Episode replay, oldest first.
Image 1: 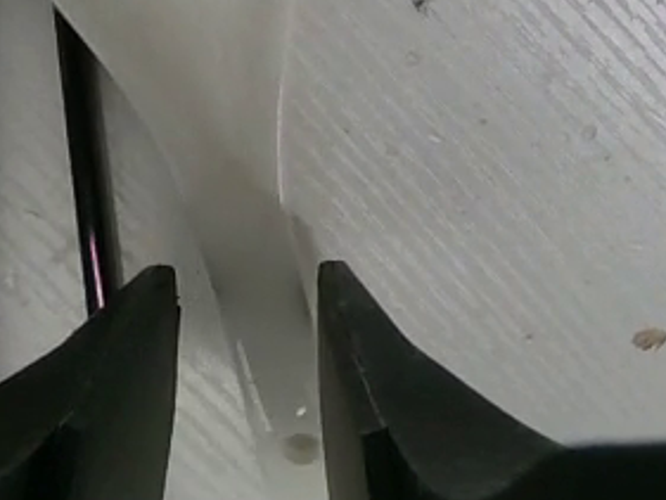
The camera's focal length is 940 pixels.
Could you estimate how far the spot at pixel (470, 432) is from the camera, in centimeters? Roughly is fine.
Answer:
Approx. 8 cm
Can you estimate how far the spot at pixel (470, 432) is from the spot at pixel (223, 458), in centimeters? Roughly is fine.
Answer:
Approx. 10 cm
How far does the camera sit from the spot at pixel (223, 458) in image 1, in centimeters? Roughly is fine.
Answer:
Approx. 17 cm
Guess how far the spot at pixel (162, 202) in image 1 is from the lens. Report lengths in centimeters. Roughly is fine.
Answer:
Approx. 16 cm
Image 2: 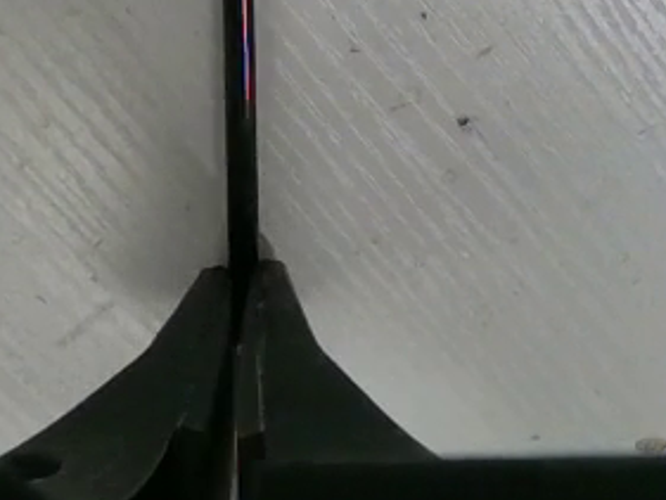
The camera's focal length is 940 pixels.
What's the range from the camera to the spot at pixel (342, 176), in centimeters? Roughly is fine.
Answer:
Approx. 14 cm
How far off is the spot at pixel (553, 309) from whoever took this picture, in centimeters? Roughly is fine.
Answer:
Approx. 16 cm
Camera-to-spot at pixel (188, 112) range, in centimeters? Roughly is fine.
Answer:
Approx. 14 cm
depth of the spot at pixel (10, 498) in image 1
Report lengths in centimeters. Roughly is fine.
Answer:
Approx. 6 cm
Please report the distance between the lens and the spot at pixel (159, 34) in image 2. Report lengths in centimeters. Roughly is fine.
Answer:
Approx. 13 cm
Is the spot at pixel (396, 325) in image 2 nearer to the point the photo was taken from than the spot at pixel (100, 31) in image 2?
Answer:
No
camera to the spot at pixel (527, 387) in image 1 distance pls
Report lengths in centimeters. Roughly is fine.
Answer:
Approx. 17 cm
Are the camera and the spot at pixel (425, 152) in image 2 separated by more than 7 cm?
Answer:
Yes
